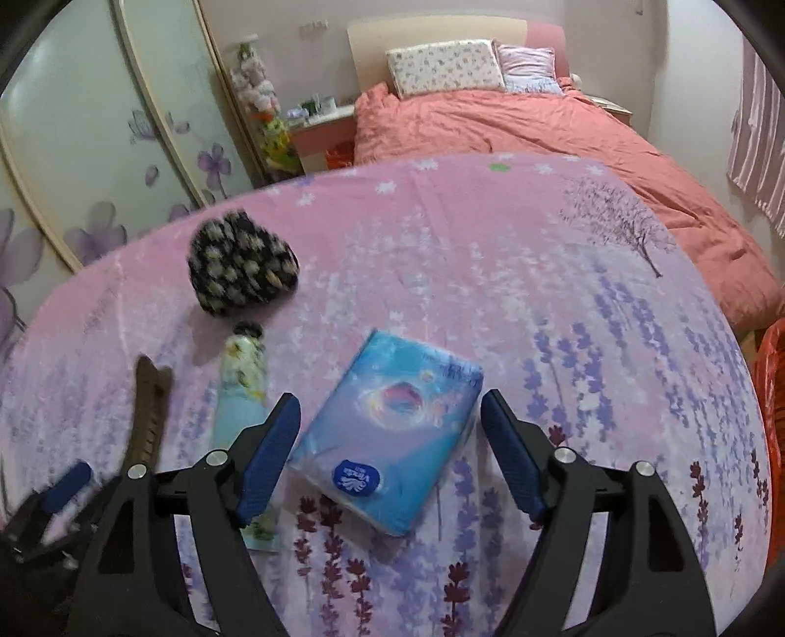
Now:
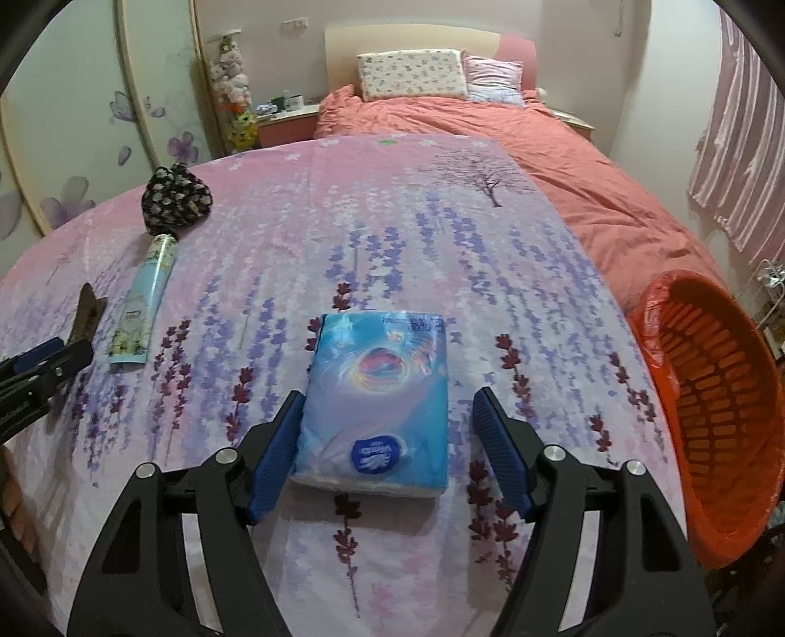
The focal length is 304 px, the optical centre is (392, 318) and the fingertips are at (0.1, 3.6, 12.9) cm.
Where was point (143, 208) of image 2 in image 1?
[193, 281]
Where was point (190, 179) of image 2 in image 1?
[262, 238]
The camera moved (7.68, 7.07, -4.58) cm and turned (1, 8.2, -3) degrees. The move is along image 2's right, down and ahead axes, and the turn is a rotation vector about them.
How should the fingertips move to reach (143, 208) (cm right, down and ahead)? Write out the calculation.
In image 1: (193, 281)
Lens distortion: too large to triangulate
Depth ≈ 18.1 cm
Right of the camera ≈ -21.5 cm
Down from the camera ≈ -9.5 cm
Offset = (right, down, depth) - fingertips = (-21.5, -9.5, 18.1) - (0.1, 3.6, 12.9) = (-21.6, -13.1, 5.2) cm
Would the fingertips close on that exact spot? no
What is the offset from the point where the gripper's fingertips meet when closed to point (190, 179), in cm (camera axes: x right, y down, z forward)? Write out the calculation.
In image 1: (262, 238)
Lens distortion: too large to triangulate
Depth ≈ 19.7 cm
Right of the camera ≈ -17.4 cm
Down from the camera ≈ -12.0 cm
Offset = (right, down, depth) - fingertips = (-17.4, -12.0, 19.7) - (0.1, 3.6, 12.9) = (-17.5, -15.6, 6.8) cm
Would the fingertips close on that exact spot? no
